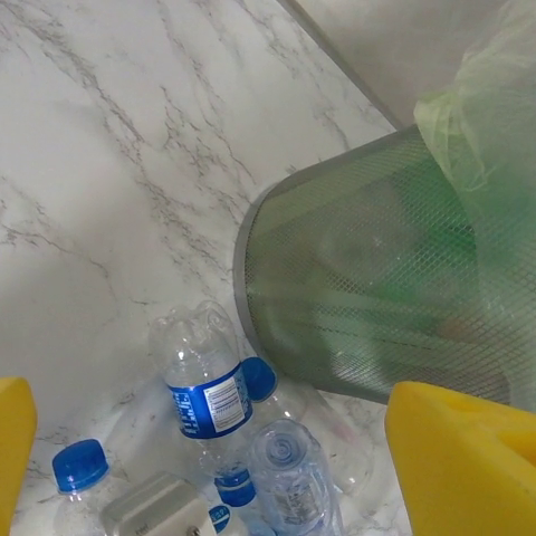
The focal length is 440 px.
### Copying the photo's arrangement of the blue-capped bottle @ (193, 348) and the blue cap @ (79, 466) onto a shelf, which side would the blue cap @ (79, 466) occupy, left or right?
Left

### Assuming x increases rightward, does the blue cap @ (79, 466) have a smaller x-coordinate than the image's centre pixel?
Yes

